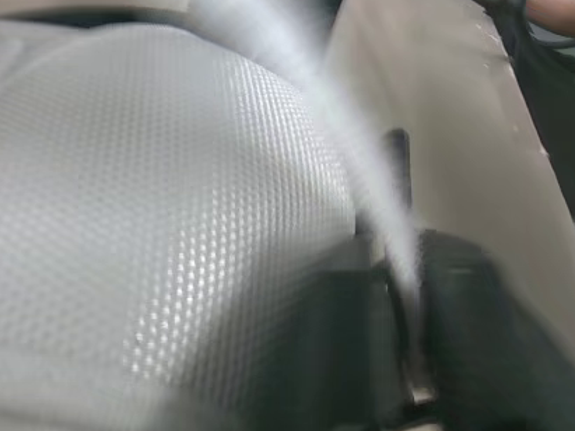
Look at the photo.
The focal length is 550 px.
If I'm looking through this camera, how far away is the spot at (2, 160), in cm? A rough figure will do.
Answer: about 8 centimeters
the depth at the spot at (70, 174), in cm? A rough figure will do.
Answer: about 8 centimeters
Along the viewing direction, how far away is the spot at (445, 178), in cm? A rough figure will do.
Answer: about 22 centimeters
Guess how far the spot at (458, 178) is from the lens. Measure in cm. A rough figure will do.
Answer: about 23 centimeters
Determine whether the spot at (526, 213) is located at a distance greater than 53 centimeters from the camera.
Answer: no
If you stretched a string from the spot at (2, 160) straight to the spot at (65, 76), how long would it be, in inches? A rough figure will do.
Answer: about 1 inch
